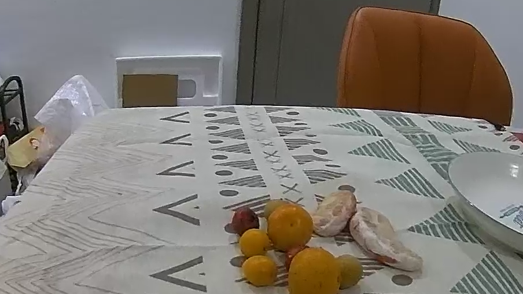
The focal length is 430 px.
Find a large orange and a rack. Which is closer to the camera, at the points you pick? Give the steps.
Large orange: pixel (290, 227), depth ~ 34.9 cm
Rack: pixel (11, 89), depth ~ 151.7 cm
Compare the depths: 34.9 < 151.7
Closer to the camera: large orange
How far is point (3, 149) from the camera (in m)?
1.376
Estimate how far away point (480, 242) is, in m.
0.400
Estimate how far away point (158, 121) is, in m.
0.579
